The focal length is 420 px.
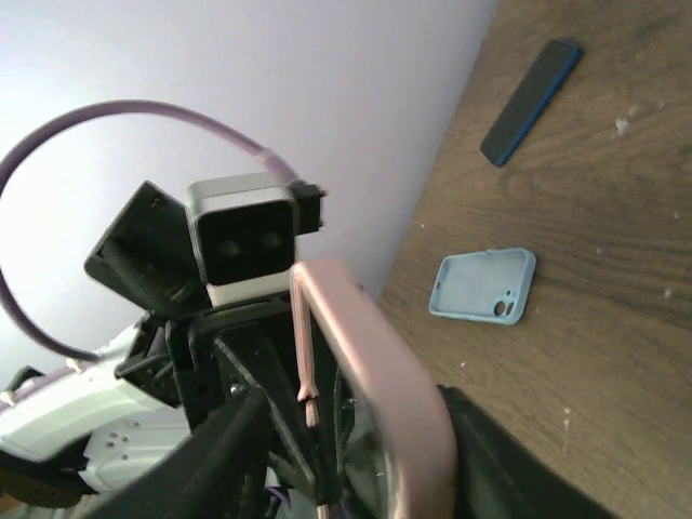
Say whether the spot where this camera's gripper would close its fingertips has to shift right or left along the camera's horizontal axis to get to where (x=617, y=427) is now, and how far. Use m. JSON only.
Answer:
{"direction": "right", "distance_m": 0.181}

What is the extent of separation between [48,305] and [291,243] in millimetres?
642

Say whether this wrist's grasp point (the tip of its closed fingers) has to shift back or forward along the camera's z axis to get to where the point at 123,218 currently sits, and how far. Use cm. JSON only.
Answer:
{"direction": "forward", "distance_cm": 13.8}

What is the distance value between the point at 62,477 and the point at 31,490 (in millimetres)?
29

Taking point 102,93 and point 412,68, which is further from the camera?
point 412,68

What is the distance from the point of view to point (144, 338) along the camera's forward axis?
0.316 metres

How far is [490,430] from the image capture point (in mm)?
70

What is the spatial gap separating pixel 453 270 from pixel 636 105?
24.8 cm

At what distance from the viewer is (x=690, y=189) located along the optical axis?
0.943 feet

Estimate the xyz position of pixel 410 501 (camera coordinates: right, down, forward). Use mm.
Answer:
(12, 43, 74)

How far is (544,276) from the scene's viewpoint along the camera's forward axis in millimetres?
385

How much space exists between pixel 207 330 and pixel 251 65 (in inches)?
23.07

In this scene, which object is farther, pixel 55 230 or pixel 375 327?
pixel 55 230

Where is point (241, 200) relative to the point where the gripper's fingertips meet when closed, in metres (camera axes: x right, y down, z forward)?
(-0.042, -0.058, 0.072)

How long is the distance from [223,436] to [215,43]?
0.699 metres

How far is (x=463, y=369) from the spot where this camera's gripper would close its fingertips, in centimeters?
38.1

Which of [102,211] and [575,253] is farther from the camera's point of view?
[102,211]

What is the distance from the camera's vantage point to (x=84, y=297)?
661 mm

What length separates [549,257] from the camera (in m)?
0.387

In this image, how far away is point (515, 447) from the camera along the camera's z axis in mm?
65

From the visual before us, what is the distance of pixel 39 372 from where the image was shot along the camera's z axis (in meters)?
0.408

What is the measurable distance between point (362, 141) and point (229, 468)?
0.696 m

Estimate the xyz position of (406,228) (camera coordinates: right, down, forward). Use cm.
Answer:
(11.3, -5.6, 77.2)

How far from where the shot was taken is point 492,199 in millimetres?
503

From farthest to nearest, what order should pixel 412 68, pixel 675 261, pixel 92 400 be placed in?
pixel 412 68 → pixel 92 400 → pixel 675 261

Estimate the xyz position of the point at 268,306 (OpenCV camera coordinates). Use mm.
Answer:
(-36, 23, 202)

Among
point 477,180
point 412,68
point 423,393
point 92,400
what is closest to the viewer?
point 423,393
